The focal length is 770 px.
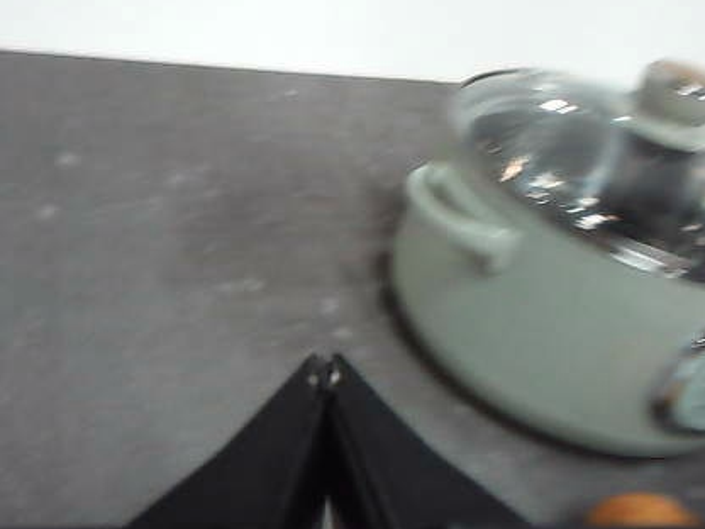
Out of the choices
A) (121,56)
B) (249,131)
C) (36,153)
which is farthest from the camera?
(121,56)

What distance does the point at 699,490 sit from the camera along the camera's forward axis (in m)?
0.453

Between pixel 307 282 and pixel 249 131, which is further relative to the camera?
pixel 249 131

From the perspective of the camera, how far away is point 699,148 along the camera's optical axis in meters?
0.416

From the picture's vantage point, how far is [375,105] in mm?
786

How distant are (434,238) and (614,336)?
10.9cm

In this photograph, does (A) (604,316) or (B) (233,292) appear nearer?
(A) (604,316)

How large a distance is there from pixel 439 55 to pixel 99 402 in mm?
610

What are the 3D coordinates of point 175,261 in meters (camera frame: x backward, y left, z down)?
(-0.507, 0.118, -0.002)

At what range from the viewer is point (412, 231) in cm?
47.0

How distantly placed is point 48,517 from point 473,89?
0.344m

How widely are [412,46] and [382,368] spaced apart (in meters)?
0.491

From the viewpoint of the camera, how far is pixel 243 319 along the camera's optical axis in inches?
18.78

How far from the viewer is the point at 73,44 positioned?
72.3cm

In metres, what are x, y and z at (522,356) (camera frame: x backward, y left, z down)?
(-0.416, -0.090, 0.049)

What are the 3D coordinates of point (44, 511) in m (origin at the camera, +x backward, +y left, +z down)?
(-0.345, 0.137, 0.110)

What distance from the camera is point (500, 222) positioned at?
398 millimetres

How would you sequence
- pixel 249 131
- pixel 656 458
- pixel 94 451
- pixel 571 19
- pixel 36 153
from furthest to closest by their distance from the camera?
pixel 571 19 → pixel 249 131 → pixel 36 153 → pixel 656 458 → pixel 94 451

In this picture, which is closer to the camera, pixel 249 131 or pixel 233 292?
pixel 233 292

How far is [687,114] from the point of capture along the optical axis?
418mm

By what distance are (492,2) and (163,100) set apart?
0.392 metres

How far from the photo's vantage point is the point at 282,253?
21.39 inches

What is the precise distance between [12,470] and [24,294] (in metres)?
0.126
